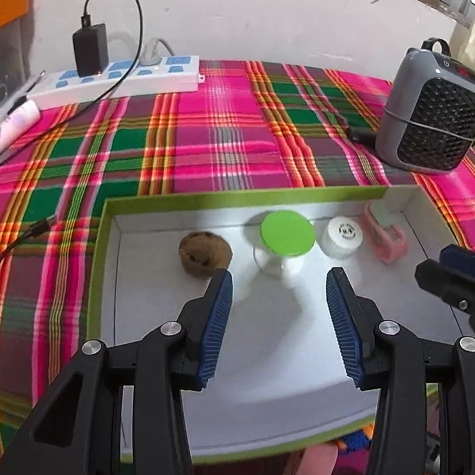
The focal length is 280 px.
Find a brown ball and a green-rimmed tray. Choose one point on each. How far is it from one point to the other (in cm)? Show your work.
Brown ball: pixel (205, 254), depth ≈ 15.0 cm
Green-rimmed tray: pixel (99, 241), depth ≈ 13.1 cm
Offset in the image plane ≈ 6.0 cm
Depth offset = 15.0 - 13.1 = 1.9 cm
Straight-line distance = √(offset in the image plane² + depth offset²) = √(6.0² + 1.9²) = 6.3 cm
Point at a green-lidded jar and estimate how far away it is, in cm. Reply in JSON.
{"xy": [285, 241], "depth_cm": 15.8}
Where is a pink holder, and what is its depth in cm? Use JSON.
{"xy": [386, 236], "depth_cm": 18.8}
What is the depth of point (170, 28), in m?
0.381
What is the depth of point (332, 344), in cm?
15.0
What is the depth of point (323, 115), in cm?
32.9
